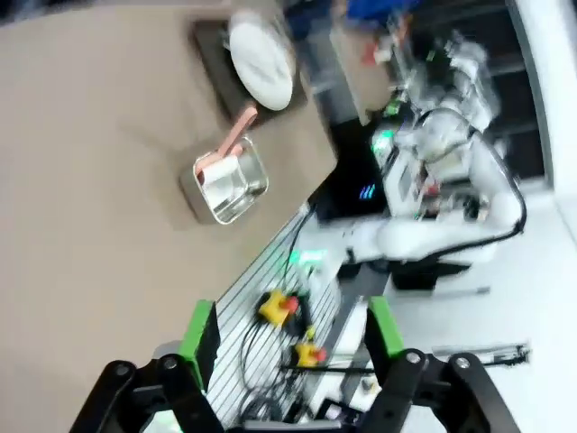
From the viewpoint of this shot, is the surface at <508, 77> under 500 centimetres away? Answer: Yes.
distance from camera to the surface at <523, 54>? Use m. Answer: About 3.068 metres from the camera.
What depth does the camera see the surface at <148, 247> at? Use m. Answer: It's about 0.488 metres away.
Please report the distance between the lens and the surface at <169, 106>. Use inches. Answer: The surface at <169, 106> sits about 21.9 inches away.
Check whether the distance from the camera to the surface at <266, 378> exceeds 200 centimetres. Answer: No.
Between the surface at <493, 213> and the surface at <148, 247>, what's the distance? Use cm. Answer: approx 83.8 centimetres
